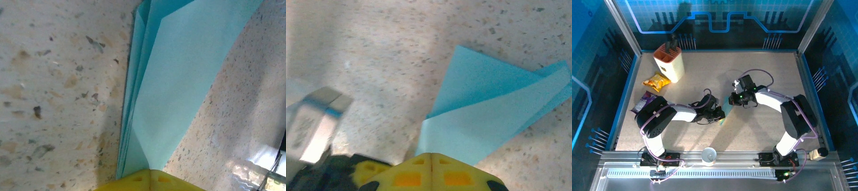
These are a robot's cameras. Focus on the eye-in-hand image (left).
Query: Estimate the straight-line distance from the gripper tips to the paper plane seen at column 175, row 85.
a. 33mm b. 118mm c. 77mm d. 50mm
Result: d. 50mm
